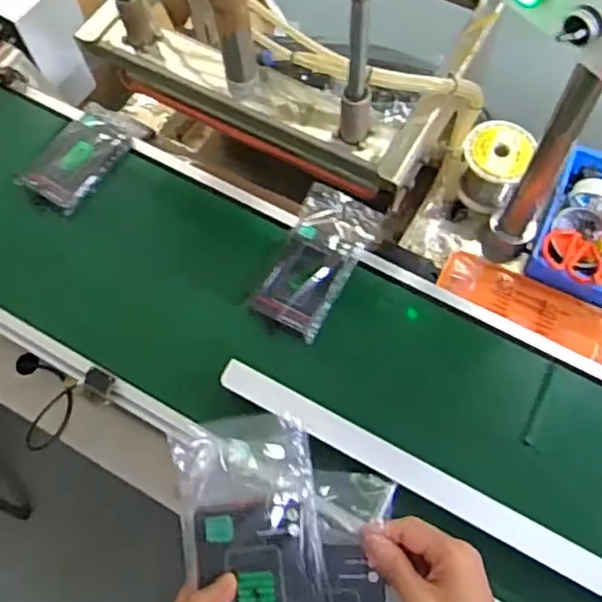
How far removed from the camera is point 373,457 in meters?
0.662

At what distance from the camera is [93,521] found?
1.696 meters

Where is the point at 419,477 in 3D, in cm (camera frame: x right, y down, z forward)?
(11.8, 17.4, 64.9)

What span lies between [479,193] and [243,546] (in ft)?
2.038

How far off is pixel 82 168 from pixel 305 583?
0.600 metres

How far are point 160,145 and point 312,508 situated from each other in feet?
1.902

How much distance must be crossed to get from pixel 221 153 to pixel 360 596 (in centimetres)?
71.0

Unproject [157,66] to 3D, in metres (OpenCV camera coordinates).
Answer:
(-0.152, -0.252, 0.674)

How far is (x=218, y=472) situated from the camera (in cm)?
48.1

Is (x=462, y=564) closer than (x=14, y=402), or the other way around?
(x=462, y=564)

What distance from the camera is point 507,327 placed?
773mm

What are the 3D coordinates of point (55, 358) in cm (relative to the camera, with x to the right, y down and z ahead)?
(-28.5, 6.4, 76.1)

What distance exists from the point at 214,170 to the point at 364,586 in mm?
552

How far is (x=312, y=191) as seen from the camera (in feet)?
2.721

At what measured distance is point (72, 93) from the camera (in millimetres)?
1141

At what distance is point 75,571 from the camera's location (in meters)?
1.673

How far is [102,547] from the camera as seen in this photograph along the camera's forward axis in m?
1.702

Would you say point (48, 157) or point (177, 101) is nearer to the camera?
point (177, 101)

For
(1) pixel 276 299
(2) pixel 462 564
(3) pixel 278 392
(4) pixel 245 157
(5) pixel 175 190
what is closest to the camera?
(2) pixel 462 564

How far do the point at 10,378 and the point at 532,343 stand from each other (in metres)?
0.645

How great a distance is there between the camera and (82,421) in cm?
81.5

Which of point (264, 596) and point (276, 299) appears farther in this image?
point (276, 299)

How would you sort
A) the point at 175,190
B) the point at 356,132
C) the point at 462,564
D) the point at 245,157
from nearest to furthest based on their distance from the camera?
the point at 462,564
the point at 356,132
the point at 175,190
the point at 245,157
